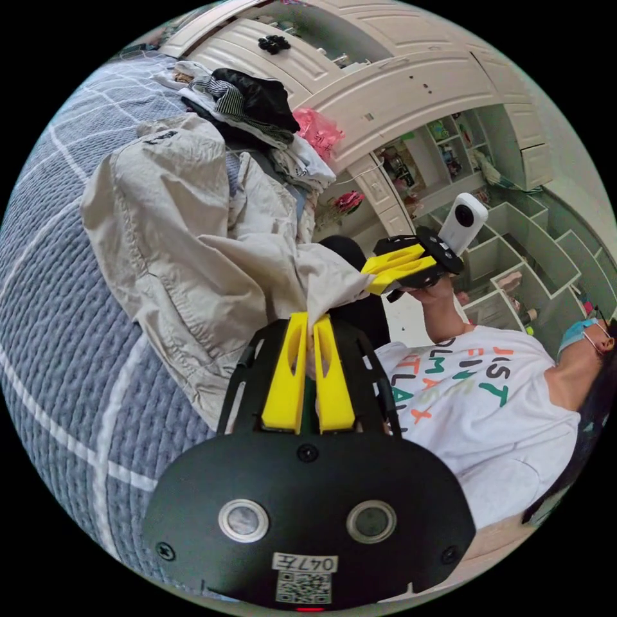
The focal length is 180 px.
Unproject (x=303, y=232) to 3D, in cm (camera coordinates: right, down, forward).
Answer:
(-2.3, -21.0, 44.5)

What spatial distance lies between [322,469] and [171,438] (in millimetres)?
114

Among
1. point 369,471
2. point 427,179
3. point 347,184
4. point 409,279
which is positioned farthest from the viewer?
point 427,179

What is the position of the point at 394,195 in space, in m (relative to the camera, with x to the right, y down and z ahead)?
(0.565, -0.810, 1.006)

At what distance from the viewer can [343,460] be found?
4.3cm

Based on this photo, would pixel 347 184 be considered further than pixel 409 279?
Yes

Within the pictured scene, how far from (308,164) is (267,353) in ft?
2.073

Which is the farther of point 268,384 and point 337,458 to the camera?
point 268,384

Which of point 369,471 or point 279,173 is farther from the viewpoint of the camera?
point 279,173

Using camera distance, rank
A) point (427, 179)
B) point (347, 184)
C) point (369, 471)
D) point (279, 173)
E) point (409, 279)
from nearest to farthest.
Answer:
point (369, 471) < point (409, 279) < point (279, 173) < point (347, 184) < point (427, 179)

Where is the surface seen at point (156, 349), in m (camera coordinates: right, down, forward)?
(-0.114, 0.026, 0.101)

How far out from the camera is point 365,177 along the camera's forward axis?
0.928m

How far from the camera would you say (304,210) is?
52.4 centimetres

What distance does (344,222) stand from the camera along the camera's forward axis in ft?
5.248

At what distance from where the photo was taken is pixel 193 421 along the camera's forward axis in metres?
0.101

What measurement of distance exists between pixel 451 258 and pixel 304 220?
1.386 feet

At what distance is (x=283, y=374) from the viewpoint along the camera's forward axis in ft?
0.260

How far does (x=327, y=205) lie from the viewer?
4.033ft

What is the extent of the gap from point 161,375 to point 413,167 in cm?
220.0

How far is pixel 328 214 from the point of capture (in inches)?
49.32

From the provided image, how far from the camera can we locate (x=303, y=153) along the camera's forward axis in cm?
45.9

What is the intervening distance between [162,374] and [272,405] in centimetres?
9.7

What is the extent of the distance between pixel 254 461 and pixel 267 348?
57 mm
